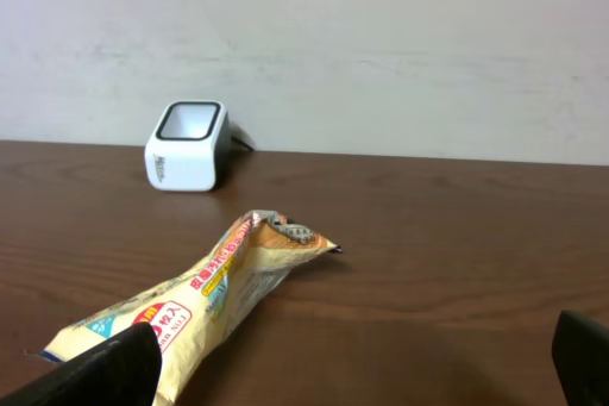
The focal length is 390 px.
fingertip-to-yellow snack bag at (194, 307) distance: 169 millimeters.
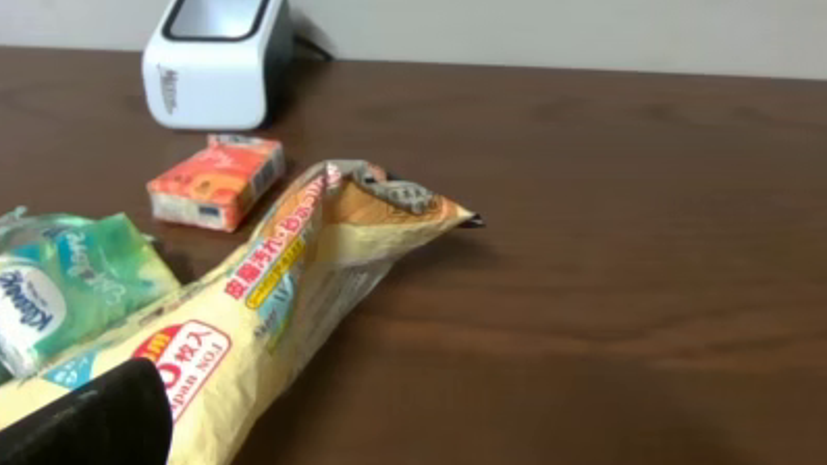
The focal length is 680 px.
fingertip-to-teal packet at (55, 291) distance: 265 millimeters.
